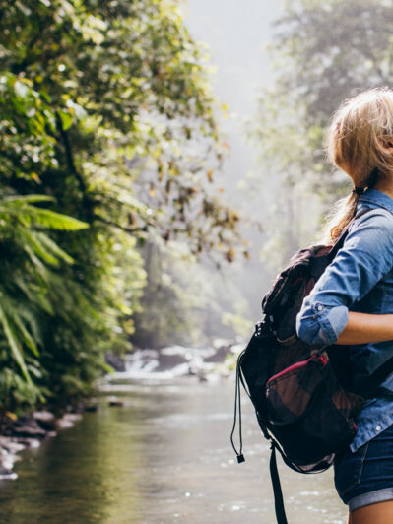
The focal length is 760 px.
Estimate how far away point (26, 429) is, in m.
7.156
